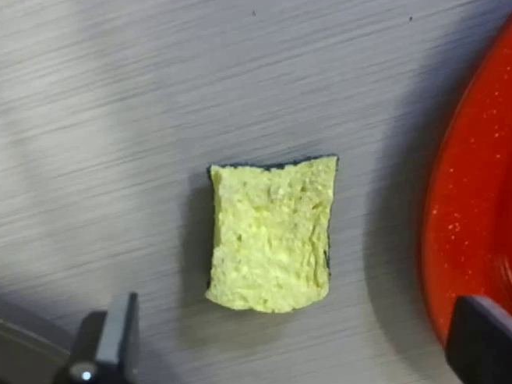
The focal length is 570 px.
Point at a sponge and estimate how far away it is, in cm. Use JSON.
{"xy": [270, 238], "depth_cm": 24.1}
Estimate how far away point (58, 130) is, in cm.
23.5
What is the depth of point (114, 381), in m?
0.12
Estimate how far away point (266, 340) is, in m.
0.29
